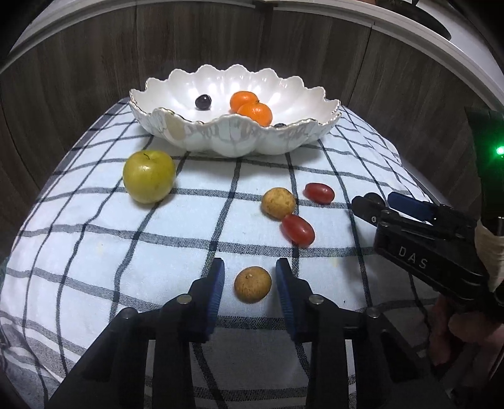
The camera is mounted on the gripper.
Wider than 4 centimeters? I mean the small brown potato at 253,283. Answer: no
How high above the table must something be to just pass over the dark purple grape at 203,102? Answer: 3.2 centimeters
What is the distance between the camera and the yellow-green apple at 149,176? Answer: 13.3 centimeters
